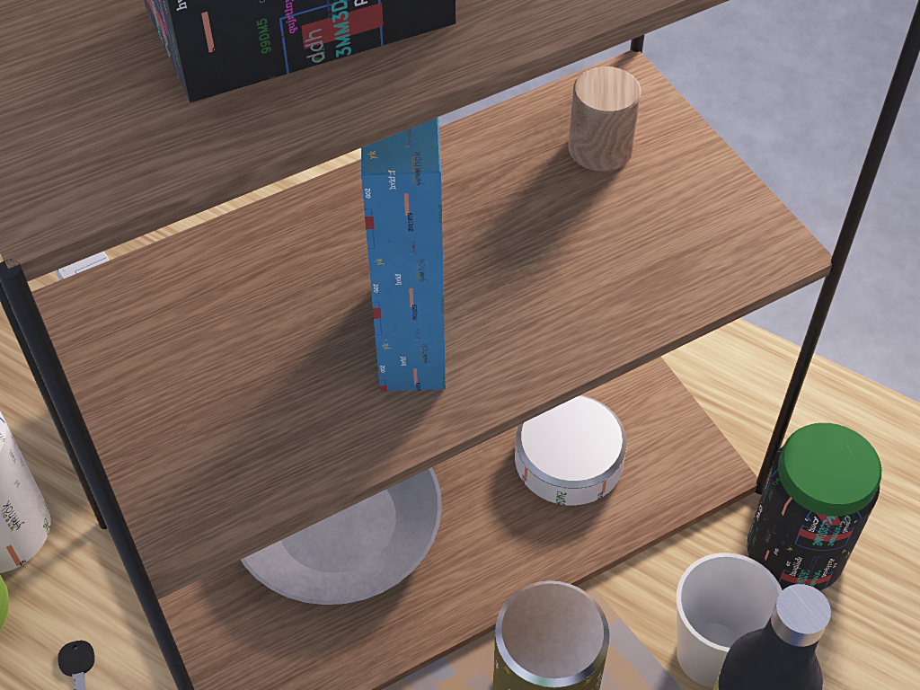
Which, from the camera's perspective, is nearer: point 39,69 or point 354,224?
point 39,69

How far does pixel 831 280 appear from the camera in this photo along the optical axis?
860 millimetres

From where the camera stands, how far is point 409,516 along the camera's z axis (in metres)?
1.042

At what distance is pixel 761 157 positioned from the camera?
7.832 ft

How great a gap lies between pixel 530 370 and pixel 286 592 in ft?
0.977

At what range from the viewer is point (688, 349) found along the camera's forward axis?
45.52 inches

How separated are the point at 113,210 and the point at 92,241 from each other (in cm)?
1.4

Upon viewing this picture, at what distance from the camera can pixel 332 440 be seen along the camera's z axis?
0.775 metres

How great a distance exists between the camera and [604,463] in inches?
40.88

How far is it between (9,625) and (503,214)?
480 mm

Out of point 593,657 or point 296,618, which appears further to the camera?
point 296,618

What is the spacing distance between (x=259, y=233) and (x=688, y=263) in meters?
0.269

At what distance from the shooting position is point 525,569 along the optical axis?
3.364ft

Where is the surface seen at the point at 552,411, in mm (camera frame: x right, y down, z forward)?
(71, 52, 1066)

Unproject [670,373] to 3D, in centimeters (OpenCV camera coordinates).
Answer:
(17.3, 2.3, 113.0)

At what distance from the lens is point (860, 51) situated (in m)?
2.545

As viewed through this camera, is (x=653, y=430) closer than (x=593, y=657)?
No
